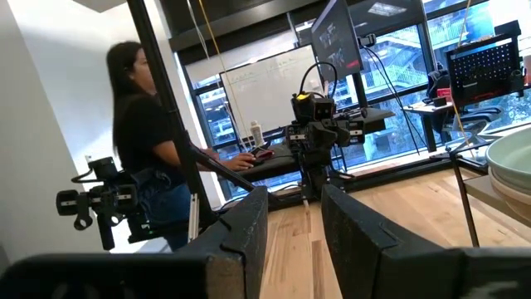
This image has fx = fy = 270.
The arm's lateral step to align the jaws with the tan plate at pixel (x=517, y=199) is 0.171 metres to the right.
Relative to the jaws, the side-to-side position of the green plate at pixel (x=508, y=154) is 0.209 metres to the right.
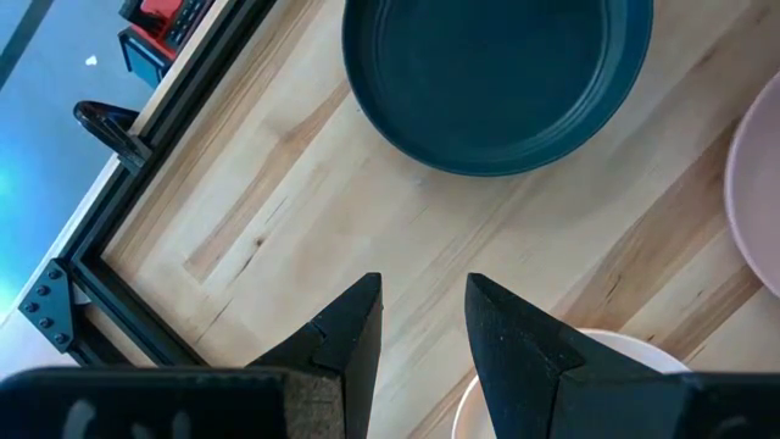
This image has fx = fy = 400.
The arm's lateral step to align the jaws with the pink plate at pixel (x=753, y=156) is 0.231 metres to the right.
